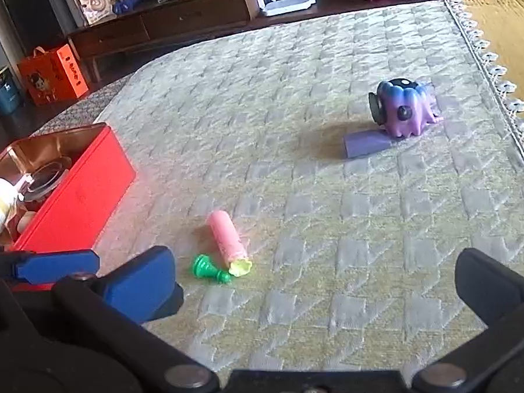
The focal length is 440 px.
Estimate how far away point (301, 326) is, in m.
0.234
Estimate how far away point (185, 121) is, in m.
0.486
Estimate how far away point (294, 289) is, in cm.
25.9
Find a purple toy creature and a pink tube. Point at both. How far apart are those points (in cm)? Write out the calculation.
Purple toy creature: at (402, 103), depth ~ 32.9 cm
Pink tube: at (237, 261), depth ~ 27.3 cm
Difference in the image plane ~ 15.9 cm
Depth difference = 32.9 - 27.3 = 5.6 cm
Distance = sqrt(difference in the image plane**2 + depth difference**2) = sqrt(15.9**2 + 5.6**2) = 16.9 cm
